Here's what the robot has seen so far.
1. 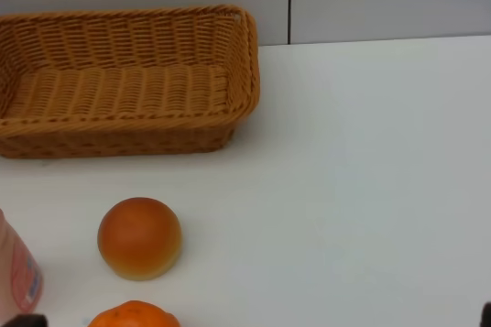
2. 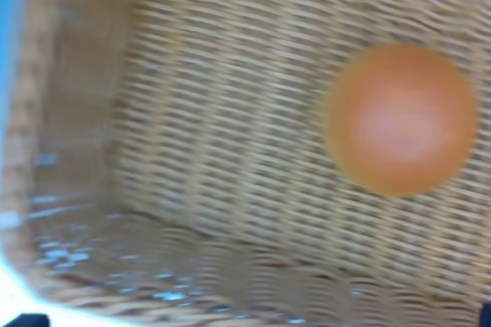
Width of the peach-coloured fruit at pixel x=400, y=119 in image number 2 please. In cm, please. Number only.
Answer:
6.6
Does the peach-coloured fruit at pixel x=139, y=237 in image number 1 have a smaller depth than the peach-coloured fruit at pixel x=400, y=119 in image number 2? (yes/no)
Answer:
no
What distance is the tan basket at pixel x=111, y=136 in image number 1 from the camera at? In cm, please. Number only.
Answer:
50.7
